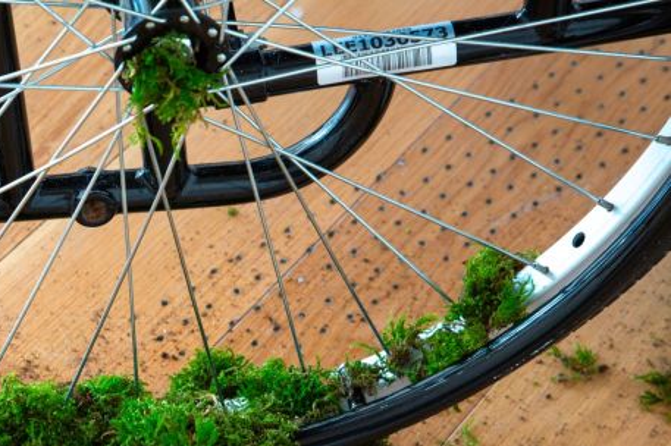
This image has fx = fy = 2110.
* **estimated depth of the moss clump at (165, 434):** 97cm.
* **lens-to-point (504, 324) distance:** 97cm.
* **the barcode sticker at (386, 53) camera distance:** 93cm.
* **point (585, 269) → the moss clump at (165, 434) length:** 21cm.
* **range to point (154, 30):** 86cm.
* **point (585, 269) depth value:** 96cm.
* **range to point (287, 327):** 109cm.
